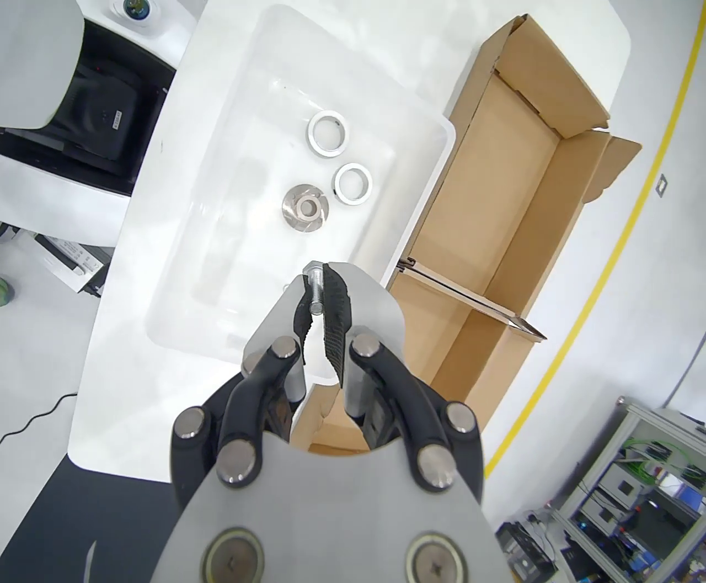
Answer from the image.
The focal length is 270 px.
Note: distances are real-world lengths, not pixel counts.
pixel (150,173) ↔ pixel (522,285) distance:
51 cm
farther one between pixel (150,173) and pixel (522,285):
Pixel (522,285)
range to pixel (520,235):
42 cm
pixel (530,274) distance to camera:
39 cm
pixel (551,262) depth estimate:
39 cm
